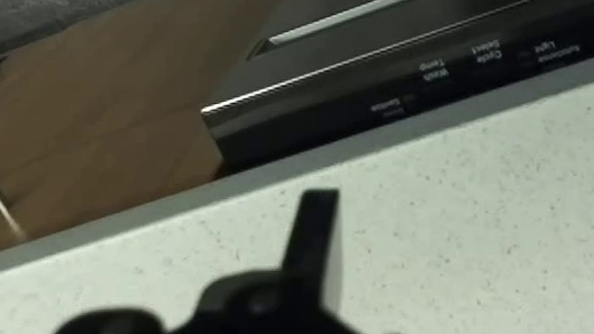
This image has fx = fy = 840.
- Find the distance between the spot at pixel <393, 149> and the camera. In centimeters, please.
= 40.7
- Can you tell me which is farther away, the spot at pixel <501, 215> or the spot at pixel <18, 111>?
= spot at pixel <18, 111>
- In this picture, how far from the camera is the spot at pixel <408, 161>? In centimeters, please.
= 40.7
